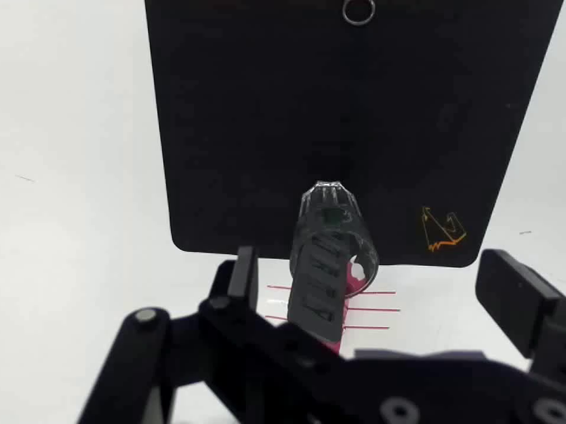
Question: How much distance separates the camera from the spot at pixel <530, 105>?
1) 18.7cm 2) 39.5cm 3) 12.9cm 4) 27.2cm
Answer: 2

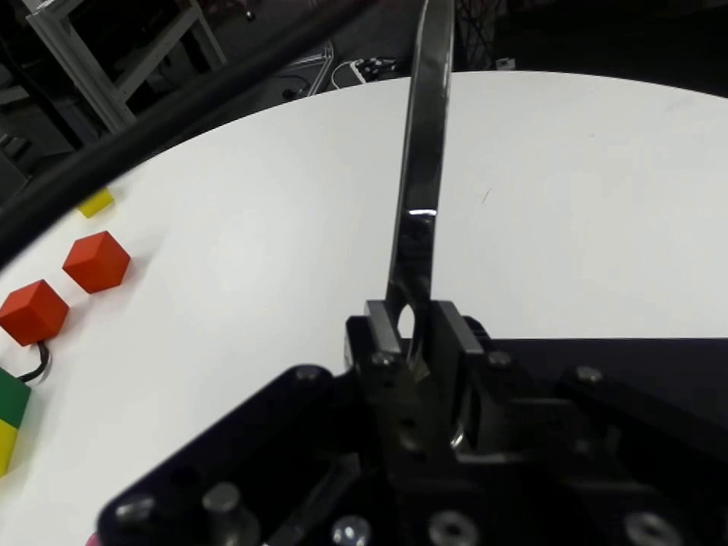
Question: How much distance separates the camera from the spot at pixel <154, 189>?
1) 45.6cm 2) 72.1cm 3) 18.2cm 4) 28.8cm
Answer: 2

